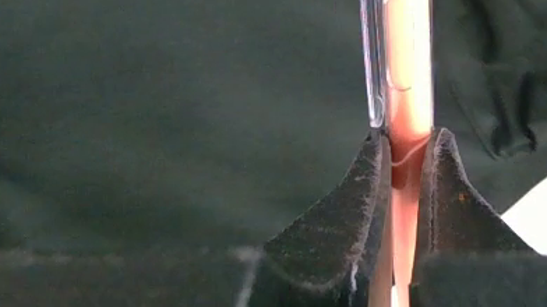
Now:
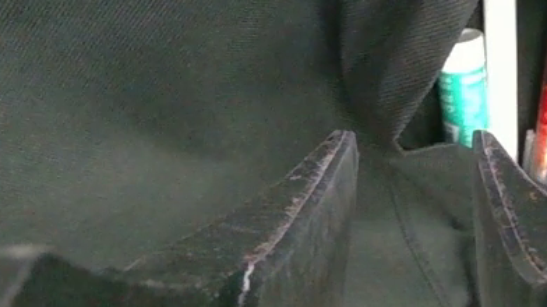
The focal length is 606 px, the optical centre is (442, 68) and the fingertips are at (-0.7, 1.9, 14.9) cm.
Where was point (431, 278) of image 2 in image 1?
[462, 101]
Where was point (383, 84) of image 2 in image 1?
out of view
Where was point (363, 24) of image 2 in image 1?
out of view
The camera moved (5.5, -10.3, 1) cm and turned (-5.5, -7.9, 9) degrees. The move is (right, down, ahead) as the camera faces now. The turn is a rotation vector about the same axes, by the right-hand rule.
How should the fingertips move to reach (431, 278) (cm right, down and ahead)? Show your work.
Same point in image 1: (462, 101)
Lens distortion: small
Without the rotation = (462, 101) rotated by (5.5, 7.9, -9) degrees = (547, 33)
Shift in y = 33 − 278 = -245 px
Pixels from centre = 33 − 68 = -35 px
Depth = (focal length × move down − pixels from centre × move ahead) ÷ shift = (606 × (-10.3) − (-35) × 1) ÷ (-245) = (-6241.8 − (-35)) ÷ (-245) = -6206.8 ÷ (-245) = 25.3 cm
Right of the camera = (x − centre x) × depth ÷ focal length = (431 − 442) × 25.3 ÷ 606 = -0.5 cm
Down from the camera = (y − centre y) × depth ÷ focal length = (278 − 68) × 25.3 ÷ 606 = 8.8 cm
Offset = (right, down, depth) − fingertips = (-0.5, 8.8, 25.3) − (-0.7, 1.9, 14.9) = (0.2, 6.9, 10.4) cm
Between the fingers? no
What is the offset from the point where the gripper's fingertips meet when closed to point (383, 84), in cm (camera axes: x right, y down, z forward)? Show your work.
Same point in image 1: out of view, so can't triangulate
Depth ≈ 19.0 cm
Right of the camera = (x − centre x) × depth ÷ focal length = (383 − 442) × 19.0 ÷ 606 = -1.8 cm
Down from the camera = (y − centre y) × depth ÷ focal length = (84 − 68) × 19.0 ÷ 606 = 0.5 cm
Offset = (right, down, depth) − fingertips = (-1.8, 0.5, 19.0) − (-0.7, 1.9, 14.9) = (-1.1, -1.4, 4.1) cm
Between the fingers? no
